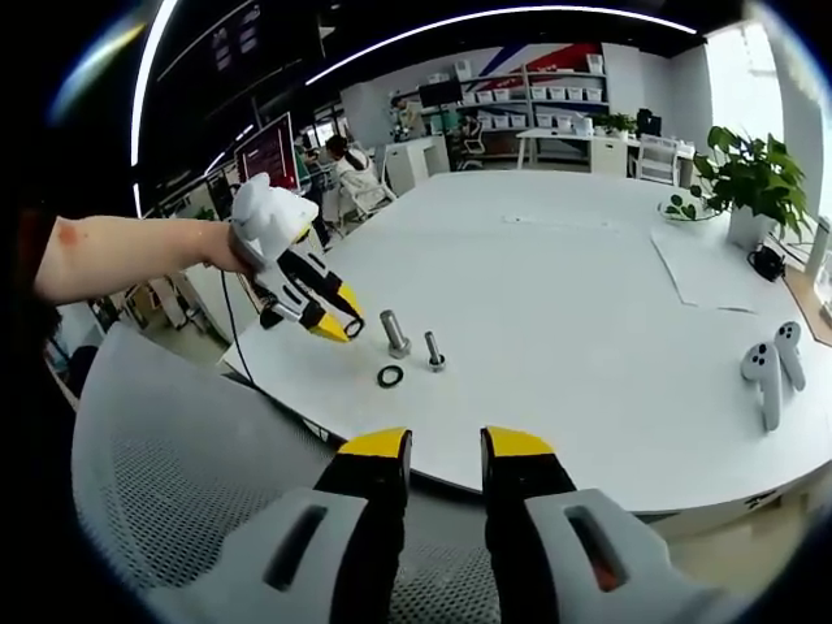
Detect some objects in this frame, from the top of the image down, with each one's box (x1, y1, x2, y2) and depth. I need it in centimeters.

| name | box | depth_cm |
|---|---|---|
| white storage bin | [536, 113, 552, 127] | 401.8 |
| silver metal bolt | [380, 309, 411, 359] | 36.3 |
| silver metal bolt | [425, 332, 446, 372] | 33.5 |

